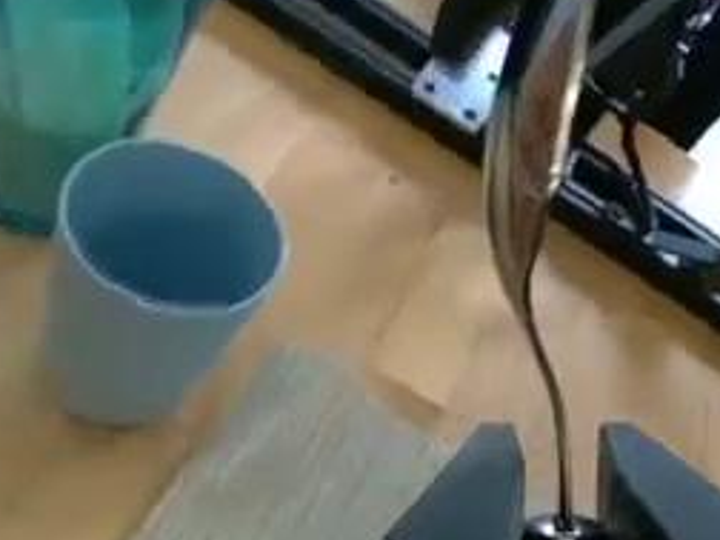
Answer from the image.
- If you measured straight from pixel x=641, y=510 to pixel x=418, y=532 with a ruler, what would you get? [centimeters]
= 2.0
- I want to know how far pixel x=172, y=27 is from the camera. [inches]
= 13.8
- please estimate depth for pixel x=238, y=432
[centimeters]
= 41.1
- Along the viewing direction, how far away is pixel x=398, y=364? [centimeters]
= 47.2
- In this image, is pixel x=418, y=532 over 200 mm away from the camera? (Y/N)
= N
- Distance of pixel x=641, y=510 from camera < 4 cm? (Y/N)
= N
